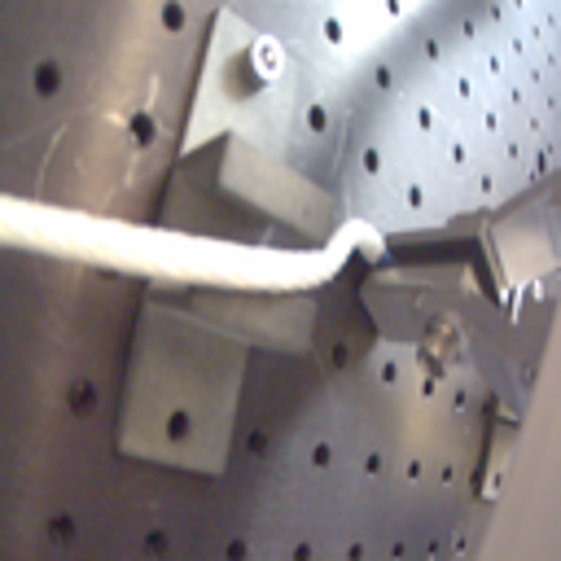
<question>Is the camera closer to the spot at pixel x=212, y=506 than to the spot at pixel x=383, y=54? (Y/N)</question>
<answer>Y</answer>
<question>How far is the spot at pixel x=129, y=120 to the spot at pixel x=190, y=120?</question>
<answer>approximately 1.5 cm</answer>
<question>In this picture, how far from the camera is the spot at pixel x=190, y=173?</question>
<answer>approximately 10.2 cm</answer>
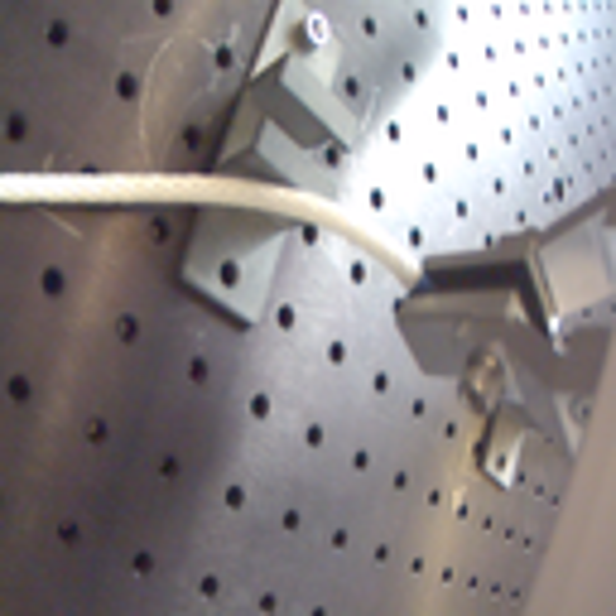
<question>Is the camera closer to the spot at pixel x=315, y=348 than to the spot at pixel x=89, y=93? (Y/N)</question>
<answer>N</answer>
<question>How far is the spot at pixel x=2, y=315 to the spot at pixel x=31, y=498?</question>
<answer>approximately 3.9 cm</answer>
<question>In this picture, how far from the camera is the spot at pixel x=31, y=498?</question>
<answer>approximately 12.3 cm</answer>
